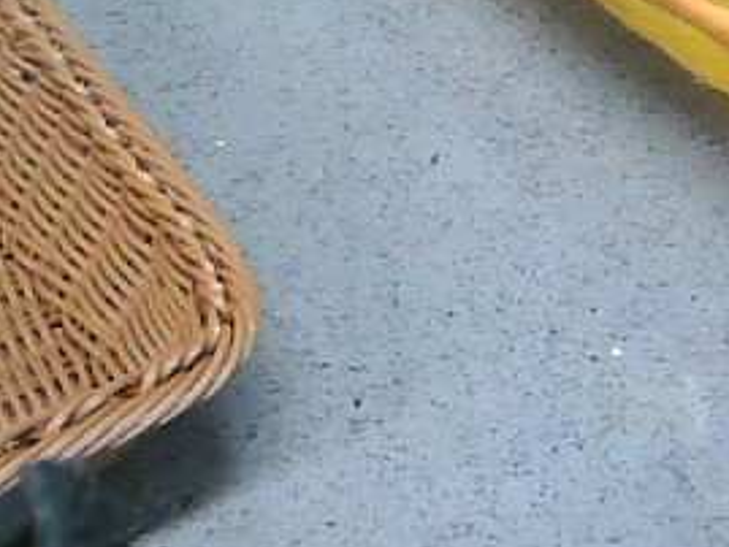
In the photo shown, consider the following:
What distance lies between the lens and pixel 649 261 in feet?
1.462

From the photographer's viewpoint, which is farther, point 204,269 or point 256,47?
point 256,47

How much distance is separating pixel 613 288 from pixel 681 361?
0.037 meters

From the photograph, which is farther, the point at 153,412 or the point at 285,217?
the point at 285,217

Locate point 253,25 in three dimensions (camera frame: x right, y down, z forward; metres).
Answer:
(-0.044, -0.100, 0.545)

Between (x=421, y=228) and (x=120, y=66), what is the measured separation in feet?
0.478

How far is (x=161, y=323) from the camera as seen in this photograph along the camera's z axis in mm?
376

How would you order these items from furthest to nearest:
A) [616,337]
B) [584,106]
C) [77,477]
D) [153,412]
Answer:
1. [584,106]
2. [616,337]
3. [153,412]
4. [77,477]

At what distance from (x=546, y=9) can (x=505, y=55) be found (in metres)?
0.036

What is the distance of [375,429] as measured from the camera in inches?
15.71

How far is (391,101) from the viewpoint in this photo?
1.674ft

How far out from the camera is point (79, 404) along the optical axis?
0.323m

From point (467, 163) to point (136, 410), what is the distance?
19.8 cm

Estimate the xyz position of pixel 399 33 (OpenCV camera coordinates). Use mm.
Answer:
(14, -97, 541)

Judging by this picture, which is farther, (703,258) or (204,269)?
(703,258)

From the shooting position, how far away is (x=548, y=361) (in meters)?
0.416

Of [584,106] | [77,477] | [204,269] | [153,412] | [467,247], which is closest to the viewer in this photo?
[77,477]

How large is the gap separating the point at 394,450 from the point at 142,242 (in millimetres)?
94

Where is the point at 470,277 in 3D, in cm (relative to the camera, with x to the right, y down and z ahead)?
(3.5, 0.1, 44.3)

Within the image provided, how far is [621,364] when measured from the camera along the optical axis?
0.414 metres

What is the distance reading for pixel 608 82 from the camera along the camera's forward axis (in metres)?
0.515

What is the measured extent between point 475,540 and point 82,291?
0.451 feet

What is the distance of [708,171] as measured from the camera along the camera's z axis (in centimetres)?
47.8
